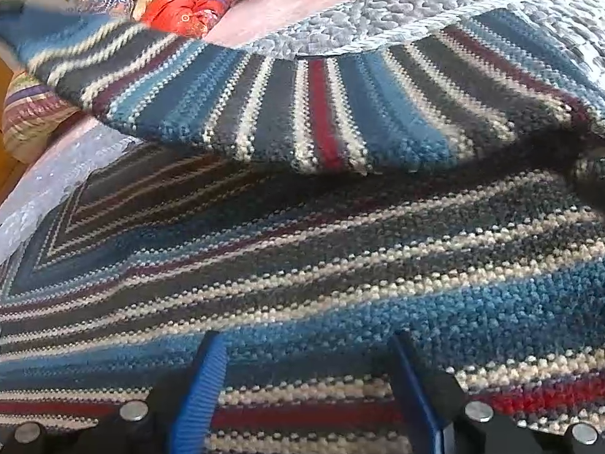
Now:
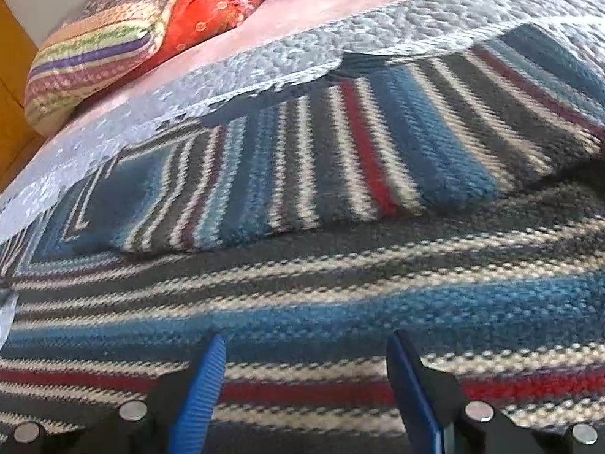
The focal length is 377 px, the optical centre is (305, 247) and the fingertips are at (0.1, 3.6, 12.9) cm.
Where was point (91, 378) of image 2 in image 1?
[65, 407]
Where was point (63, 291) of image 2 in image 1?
[38, 321]
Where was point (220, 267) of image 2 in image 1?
[172, 290]
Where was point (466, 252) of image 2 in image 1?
[409, 261]
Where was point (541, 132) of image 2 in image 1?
[507, 101]
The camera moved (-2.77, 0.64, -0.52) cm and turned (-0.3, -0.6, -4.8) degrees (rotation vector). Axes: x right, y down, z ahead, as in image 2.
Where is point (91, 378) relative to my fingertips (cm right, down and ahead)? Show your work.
In image 1: (65, 407)
Lens distortion: too large to triangulate
Estimated depth ≈ 20.3 cm
Right of the camera ≈ -13.8 cm
Down from the camera ≈ 8.4 cm
Offset = (right, down, depth) - fingertips = (-13.8, 8.4, 20.3) - (0.1, 3.6, 12.9) = (-13.9, 4.8, 7.4) cm
Is that point where the fingertips would close? no
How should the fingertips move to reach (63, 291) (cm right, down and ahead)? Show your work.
In image 1: (38, 321)
Lens distortion: too large to triangulate
Estimated depth ≈ 27.7 cm
Right of the camera ≈ -21.1 cm
Down from the camera ≈ 3.8 cm
Offset = (right, down, depth) - fingertips = (-21.1, 3.8, 27.7) - (0.1, 3.6, 12.9) = (-21.2, 0.2, 14.8) cm
Is that point where the fingertips would close? no
